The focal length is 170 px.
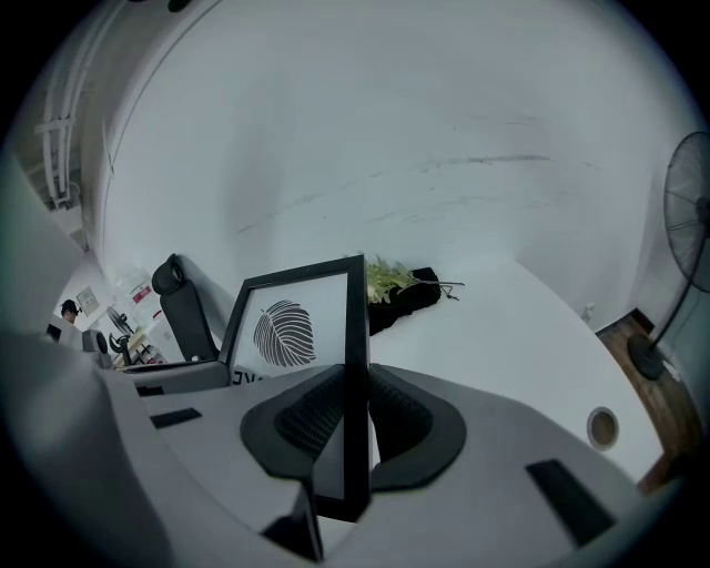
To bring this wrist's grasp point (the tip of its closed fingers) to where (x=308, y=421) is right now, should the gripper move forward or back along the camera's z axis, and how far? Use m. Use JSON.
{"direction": "back", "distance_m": 0.041}

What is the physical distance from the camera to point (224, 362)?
0.441 feet

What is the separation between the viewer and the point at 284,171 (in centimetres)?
40.5

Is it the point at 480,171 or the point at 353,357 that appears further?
the point at 480,171

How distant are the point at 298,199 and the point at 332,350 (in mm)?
460

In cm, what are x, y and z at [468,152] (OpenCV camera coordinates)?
(28.5, -33.3, 31.4)

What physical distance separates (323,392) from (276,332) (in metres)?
0.08

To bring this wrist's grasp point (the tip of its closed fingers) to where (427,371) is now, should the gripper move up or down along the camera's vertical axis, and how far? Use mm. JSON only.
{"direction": "down", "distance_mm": 103}

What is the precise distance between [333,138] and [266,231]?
13.83 inches

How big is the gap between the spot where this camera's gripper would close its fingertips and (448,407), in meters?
0.07

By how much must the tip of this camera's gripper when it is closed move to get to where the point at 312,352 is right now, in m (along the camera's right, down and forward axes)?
(-0.029, 0.003, 0.021)

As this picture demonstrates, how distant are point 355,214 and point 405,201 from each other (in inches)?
5.52

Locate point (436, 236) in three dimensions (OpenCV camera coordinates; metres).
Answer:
(0.228, -0.132, 0.444)

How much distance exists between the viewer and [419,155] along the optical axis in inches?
13.58

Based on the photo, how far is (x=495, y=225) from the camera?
0.39 m

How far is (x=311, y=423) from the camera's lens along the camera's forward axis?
6.7 cm

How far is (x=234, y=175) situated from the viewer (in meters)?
0.42

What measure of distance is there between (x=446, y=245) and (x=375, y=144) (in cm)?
33.5

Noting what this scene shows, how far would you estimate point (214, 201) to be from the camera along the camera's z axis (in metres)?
0.47

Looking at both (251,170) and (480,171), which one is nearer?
(480,171)

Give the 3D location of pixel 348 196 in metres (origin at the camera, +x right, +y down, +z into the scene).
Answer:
(-0.021, -0.234, 0.425)

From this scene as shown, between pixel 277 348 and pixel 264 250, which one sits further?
pixel 264 250

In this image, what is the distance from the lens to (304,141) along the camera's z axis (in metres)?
0.36

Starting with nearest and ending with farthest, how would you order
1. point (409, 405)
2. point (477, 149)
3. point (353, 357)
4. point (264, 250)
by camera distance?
point (409, 405) < point (353, 357) < point (477, 149) < point (264, 250)

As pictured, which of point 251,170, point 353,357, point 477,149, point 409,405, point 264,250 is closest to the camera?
point 409,405

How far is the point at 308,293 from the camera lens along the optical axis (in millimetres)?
147

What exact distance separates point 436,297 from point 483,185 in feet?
1.09
